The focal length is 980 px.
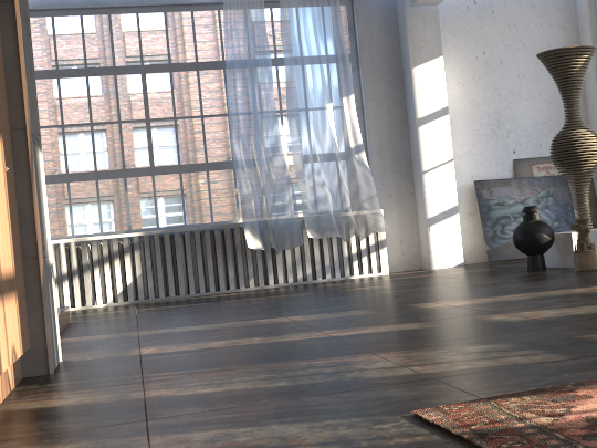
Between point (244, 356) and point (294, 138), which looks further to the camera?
point (294, 138)

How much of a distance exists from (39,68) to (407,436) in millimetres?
10514

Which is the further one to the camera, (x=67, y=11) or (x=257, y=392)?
(x=67, y=11)

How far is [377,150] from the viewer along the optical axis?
13.1m

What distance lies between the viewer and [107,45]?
12565 millimetres

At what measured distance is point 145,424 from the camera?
11.7ft

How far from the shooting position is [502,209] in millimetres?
13185

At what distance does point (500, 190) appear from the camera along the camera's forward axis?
43.5 ft

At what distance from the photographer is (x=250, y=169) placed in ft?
41.4

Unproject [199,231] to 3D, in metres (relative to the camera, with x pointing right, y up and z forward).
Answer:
(-1.25, -0.10, 12.71)

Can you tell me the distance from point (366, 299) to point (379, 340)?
328 centimetres

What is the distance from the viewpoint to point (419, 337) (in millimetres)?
5268

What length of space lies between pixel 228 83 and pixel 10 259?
314 inches

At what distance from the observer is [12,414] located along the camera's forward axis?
13.7 ft

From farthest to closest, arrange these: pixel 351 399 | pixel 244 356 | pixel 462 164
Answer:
pixel 462 164 → pixel 244 356 → pixel 351 399

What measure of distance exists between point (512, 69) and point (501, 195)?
181 centimetres

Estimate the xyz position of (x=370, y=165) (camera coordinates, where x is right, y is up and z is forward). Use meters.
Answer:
(0.97, 0.79, 13.08)

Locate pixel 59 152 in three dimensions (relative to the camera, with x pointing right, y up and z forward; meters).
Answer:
(-2.94, 0.89, 12.43)

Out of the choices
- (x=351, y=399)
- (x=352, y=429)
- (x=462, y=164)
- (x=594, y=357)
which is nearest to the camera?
(x=352, y=429)

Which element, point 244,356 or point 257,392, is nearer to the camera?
point 257,392

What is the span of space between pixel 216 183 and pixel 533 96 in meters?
4.60

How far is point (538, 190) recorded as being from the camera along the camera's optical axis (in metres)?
13.4

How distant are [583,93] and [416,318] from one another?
833cm
